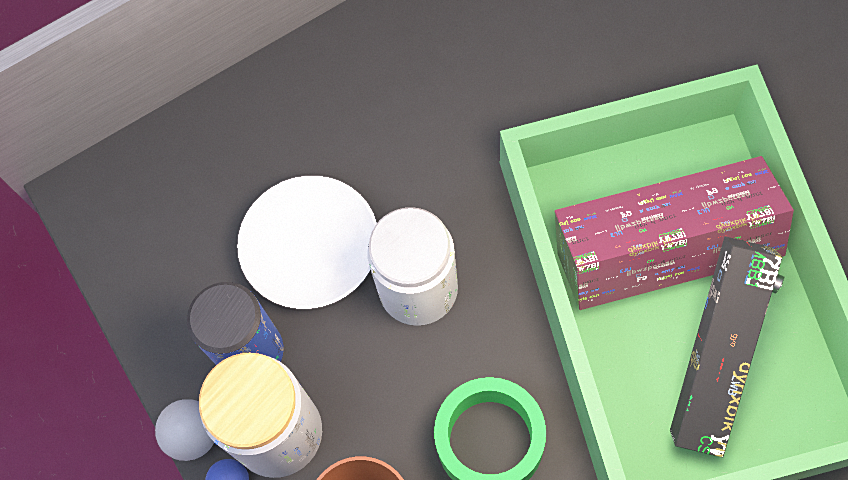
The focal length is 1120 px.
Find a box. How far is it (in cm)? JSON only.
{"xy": [724, 346], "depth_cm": 98.0}
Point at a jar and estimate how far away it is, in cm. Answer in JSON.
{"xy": [260, 415], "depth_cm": 92.5}
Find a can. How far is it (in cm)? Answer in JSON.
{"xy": [232, 323], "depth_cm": 98.2}
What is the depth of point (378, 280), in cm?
100.3
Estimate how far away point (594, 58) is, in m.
1.19
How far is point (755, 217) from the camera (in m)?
1.02
